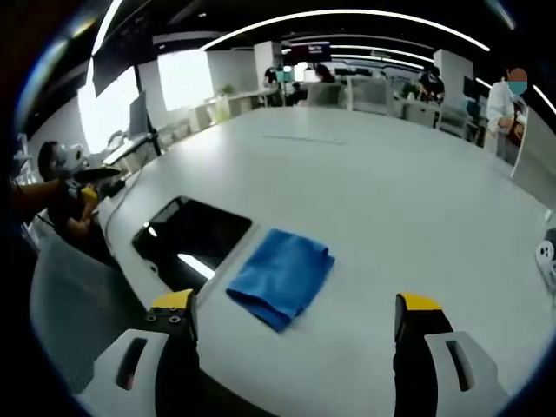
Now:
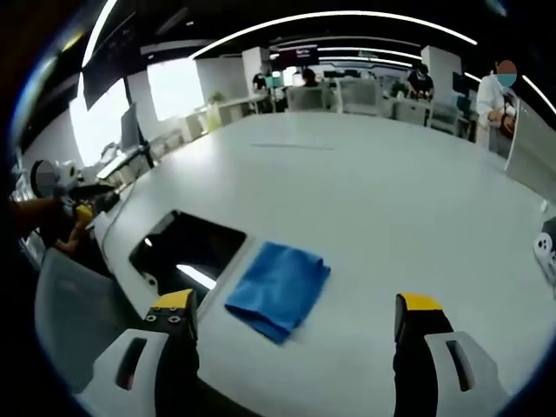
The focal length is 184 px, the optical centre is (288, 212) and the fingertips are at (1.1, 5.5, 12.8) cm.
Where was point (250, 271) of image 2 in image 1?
[254, 257]
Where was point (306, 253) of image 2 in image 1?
[311, 241]
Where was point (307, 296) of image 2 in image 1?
[311, 285]
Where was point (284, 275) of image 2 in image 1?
[289, 262]
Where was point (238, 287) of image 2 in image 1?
[241, 272]
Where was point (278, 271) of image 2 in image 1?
[283, 258]
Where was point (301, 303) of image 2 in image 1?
[305, 291]
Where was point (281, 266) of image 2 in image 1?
[286, 253]
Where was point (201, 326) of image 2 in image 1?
[200, 313]
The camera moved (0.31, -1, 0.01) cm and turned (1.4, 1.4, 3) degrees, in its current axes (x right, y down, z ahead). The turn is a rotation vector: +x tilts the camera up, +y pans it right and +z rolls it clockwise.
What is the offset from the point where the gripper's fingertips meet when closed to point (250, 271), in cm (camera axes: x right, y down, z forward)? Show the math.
Match in image 1: (254, 257)
Lens distortion: small
With the camera's turn undone = (254, 257) rotated by (-1.4, -1.4, -3) degrees = (252, 264)
Disparity in y = 264 − 271 = -7 px, too small to triangulate
Estimated depth ≈ 21.5 cm
Right of the camera ≈ -4.6 cm
Down from the camera ≈ 7.2 cm
Offset = (right, down, depth) − fingertips = (-4.6, 7.2, 21.5) − (1.1, 5.5, 12.8) = (-5.7, 1.7, 8.7) cm
Between the fingers? no
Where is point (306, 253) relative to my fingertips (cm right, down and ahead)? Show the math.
Match in image 1: (311, 241)
Lens distortion: small
With the camera's turn undone = (311, 241) rotated by (-1.4, -1.4, -3) degrees = (308, 244)
Disparity in y = 244 − 253 = -9 px, too small to triangulate
Estimated depth ≈ 22.1 cm
Right of the camera = (x − centre x) × depth / focal length = (306 − 288) × 22.1 / 184 = 2.2 cm
Down from the camera = (y − centre y) × depth / focal length = (253 − 212) × 22.1 / 184 = 4.9 cm
Offset = (right, down, depth) − fingertips = (2.2, 4.9, 22.1) − (1.1, 5.5, 12.8) = (1.1, -0.6, 9.3) cm
Between the fingers? no
